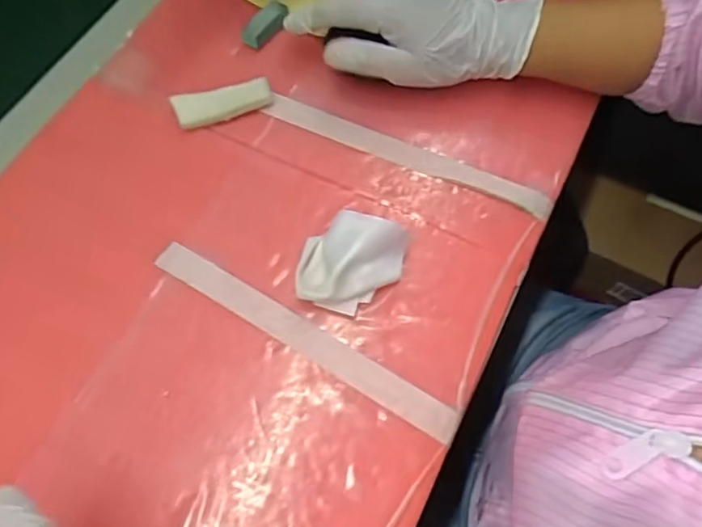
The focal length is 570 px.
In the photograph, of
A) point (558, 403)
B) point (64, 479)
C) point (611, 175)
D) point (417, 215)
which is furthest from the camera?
point (611, 175)

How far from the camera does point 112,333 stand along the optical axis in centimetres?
33.9

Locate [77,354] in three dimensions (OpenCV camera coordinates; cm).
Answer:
(-15.9, 5.3, 33.2)

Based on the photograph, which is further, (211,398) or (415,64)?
(415,64)

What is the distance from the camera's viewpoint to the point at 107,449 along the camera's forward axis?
1.026 feet

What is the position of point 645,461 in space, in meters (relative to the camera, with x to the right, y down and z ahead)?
(0.114, 0.077, 0.221)

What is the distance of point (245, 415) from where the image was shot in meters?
0.32

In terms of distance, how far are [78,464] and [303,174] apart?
0.22 meters

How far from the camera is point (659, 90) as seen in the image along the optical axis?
370mm

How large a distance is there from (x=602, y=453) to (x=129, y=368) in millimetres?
252

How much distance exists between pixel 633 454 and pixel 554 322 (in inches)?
10.96

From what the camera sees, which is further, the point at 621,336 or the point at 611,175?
the point at 611,175

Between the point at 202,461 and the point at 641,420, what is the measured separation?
220 mm

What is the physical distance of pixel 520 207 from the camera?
379mm

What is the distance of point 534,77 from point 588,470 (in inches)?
10.92

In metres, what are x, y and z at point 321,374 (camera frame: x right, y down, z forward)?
(-0.017, 0.065, 0.332)

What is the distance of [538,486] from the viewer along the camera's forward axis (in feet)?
0.77

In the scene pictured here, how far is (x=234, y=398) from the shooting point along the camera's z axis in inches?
12.88

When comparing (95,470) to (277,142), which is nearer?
(95,470)

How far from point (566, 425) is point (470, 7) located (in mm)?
275

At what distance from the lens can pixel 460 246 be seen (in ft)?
1.21

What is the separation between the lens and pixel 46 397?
32.3 cm

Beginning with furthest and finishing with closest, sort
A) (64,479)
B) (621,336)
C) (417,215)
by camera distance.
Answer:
(417,215), (621,336), (64,479)
